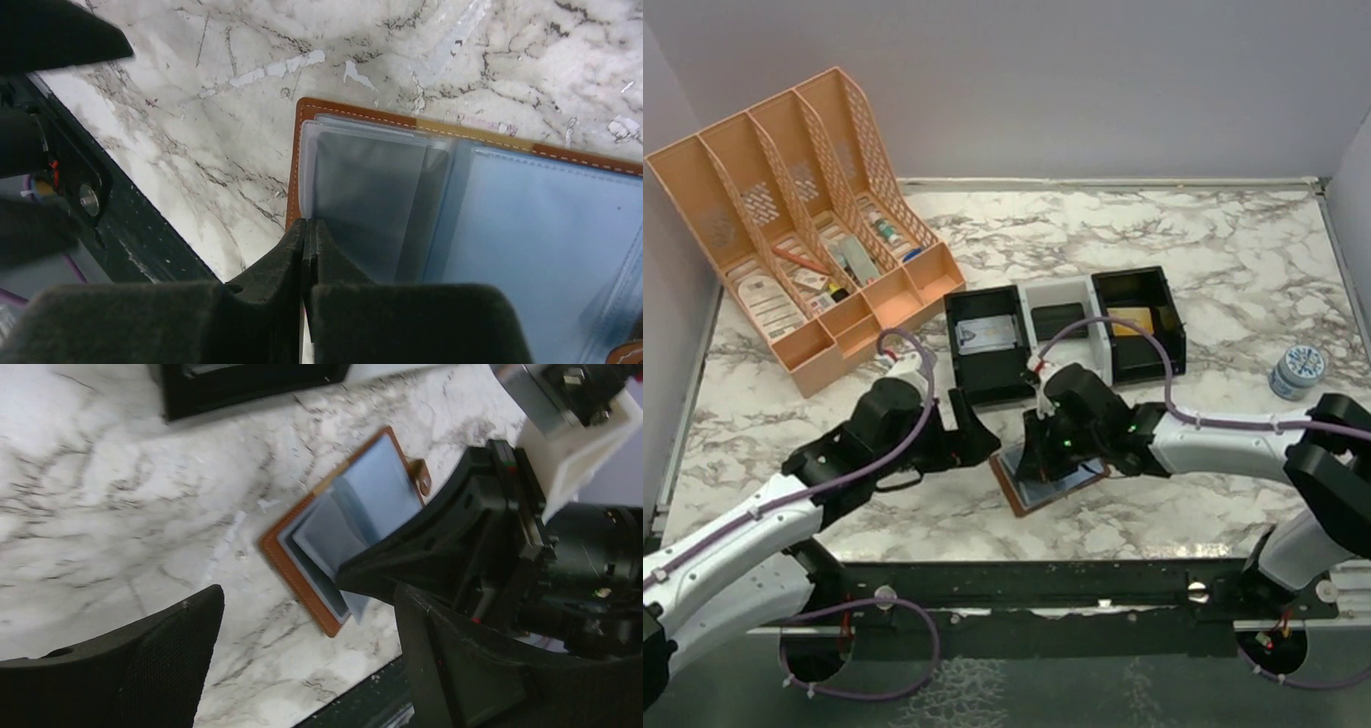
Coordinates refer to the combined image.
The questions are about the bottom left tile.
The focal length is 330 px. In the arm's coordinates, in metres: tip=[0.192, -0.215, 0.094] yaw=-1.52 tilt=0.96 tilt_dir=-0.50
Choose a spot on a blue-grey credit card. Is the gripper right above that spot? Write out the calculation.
Blue-grey credit card: at (327, 532)
Going straight down, the gripper lands at: (234, 567)
Gap right in the picture ≈ 0.073 m
Gap up in the picture ≈ 0.020 m
Picture right, in the arm's axes = (cos(yaw), sin(yaw)) = (cos(-1.52), sin(-1.52)) = (0.051, -0.999)
Picture up, in the arm's axes = (-sin(yaw), cos(yaw)) = (0.999, 0.051)
Move = gap right × picture right + gap up × picture up = 0.073 × (0.051, -0.999) + 0.020 × (0.999, 0.051) = (0.024, -0.072) m
Target = tip + move = (0.192, -0.215) + (0.024, -0.072) = (0.216, -0.287) m
Length of the move = √(0.024² + (-0.072)²) = 0.076 m
Lined up (within 0.02 m)? 0.076 ≥ 0.02, so no
